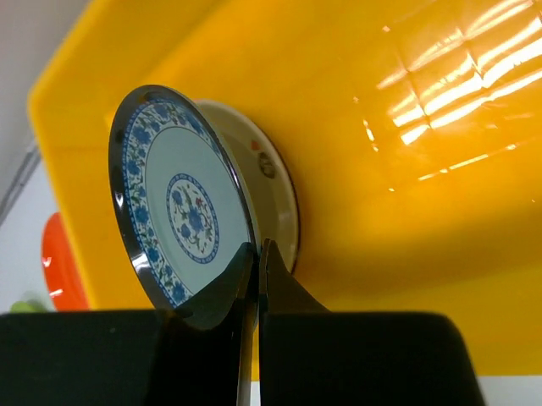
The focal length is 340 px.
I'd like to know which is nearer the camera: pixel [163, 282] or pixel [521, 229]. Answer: Pixel [521, 229].
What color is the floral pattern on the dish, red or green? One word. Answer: Blue.
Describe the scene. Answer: A dark gripper is at the rim of a round, light blue piece of dishware with a blue floral pattern. A cream-colored round dish sits behind it, and both are in a glossy yellow bin. A red object and a bit of green are blurred outside the bin on the left.
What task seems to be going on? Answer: The gripper seems to be picking up or placing a patterned plate in a yellow bin.
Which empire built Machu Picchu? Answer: The Inca Empire built Machu Picchu in the 15th century.
